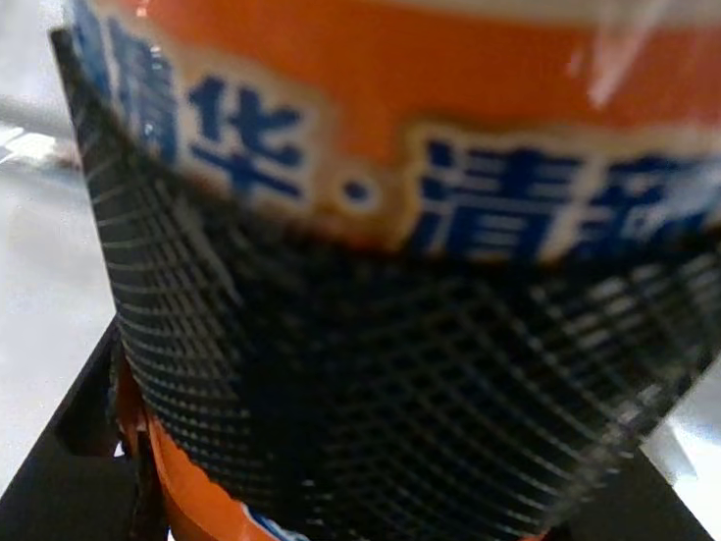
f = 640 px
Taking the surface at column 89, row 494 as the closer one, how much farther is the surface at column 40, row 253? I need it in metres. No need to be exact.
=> 0.33
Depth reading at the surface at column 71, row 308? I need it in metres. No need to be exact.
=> 0.43
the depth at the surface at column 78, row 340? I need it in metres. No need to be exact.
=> 0.44
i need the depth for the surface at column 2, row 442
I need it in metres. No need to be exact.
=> 0.41
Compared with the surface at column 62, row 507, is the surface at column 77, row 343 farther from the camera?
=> yes
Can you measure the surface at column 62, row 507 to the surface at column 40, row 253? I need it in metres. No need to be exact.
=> 0.38
